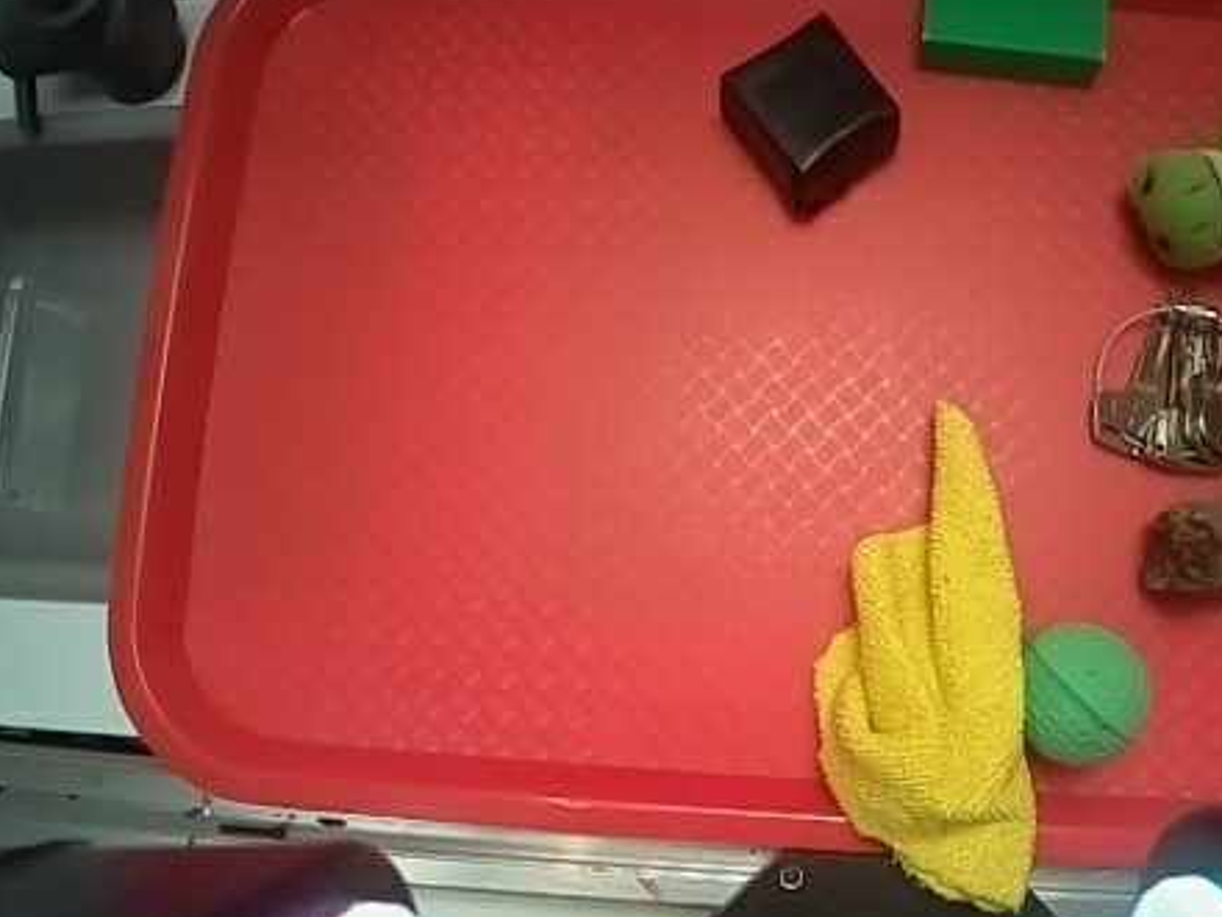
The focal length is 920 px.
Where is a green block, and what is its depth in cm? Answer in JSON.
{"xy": [1015, 23], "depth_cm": 31.9}
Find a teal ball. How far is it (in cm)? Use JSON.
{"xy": [1090, 696], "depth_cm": 27.9}
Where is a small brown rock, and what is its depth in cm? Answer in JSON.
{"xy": [1201, 548], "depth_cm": 29.6}
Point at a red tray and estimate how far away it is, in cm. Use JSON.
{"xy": [462, 587], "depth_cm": 31.7}
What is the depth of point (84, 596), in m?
0.332
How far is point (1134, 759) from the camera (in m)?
0.307
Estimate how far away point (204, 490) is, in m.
0.323
